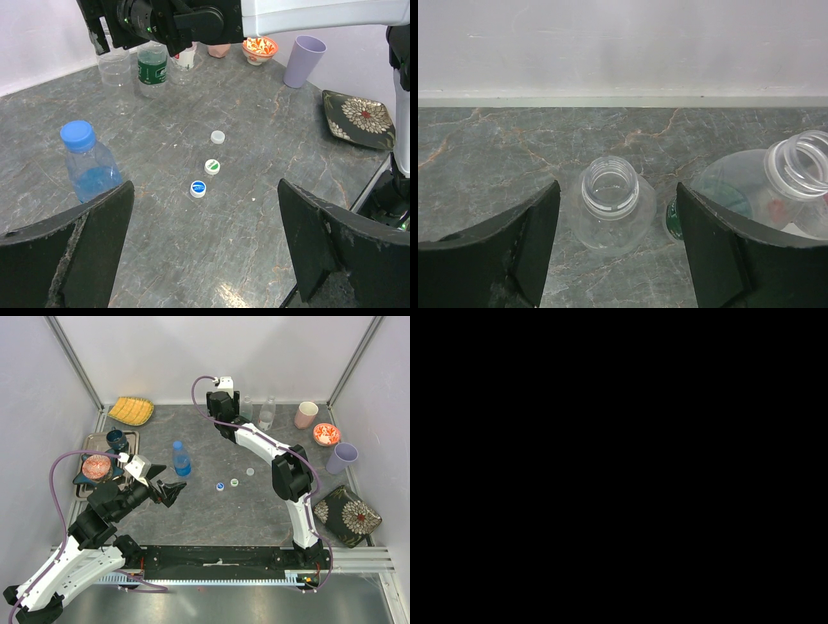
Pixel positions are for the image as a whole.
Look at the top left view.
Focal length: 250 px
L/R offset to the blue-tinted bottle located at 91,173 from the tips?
Left 13.8 centimeters
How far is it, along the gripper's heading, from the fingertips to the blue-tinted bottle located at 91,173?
Around 9.1 centimeters
